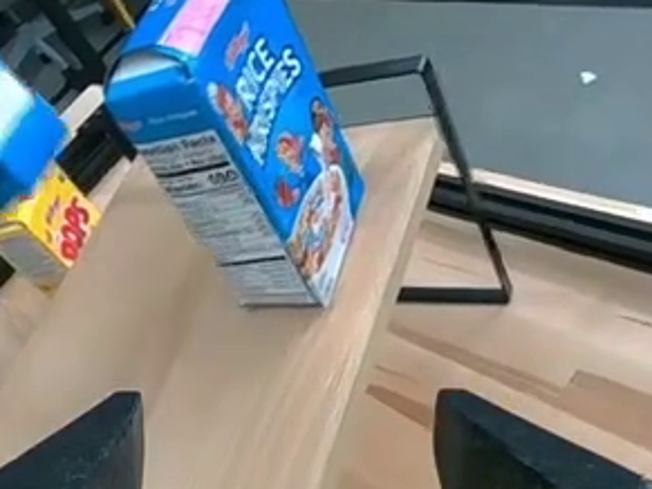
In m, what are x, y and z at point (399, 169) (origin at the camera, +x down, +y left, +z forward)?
(-0.034, -0.033, 0.346)

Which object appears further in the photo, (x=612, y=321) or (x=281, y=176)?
(x=612, y=321)

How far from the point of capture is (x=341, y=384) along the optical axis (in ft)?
0.909

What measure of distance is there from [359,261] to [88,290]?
6.25 inches

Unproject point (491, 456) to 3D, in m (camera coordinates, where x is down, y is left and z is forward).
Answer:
(0.025, -0.020, 0.089)

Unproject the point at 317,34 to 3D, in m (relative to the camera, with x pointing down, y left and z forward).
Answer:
(-0.711, 0.041, 2.549)

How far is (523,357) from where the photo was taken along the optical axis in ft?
1.405

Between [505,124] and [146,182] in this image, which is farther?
[505,124]

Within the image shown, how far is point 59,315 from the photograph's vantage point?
0.378 m

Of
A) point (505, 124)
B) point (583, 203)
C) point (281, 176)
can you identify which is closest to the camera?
point (281, 176)

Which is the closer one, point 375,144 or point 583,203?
point 375,144

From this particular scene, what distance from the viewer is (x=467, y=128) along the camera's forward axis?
190.5 centimetres

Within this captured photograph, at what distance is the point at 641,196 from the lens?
156.0 centimetres

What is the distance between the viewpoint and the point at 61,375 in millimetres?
345

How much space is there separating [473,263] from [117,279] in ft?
0.761

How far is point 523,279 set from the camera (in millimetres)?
464

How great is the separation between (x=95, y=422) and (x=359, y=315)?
21.5cm

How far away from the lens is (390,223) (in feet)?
1.069

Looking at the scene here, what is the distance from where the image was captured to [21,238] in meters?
0.519

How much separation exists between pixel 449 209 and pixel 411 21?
1.949 metres

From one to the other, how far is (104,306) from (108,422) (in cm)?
29.6

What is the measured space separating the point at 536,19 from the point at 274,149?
200.1 centimetres

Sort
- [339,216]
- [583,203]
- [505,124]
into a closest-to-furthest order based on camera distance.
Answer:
1. [339,216]
2. [583,203]
3. [505,124]
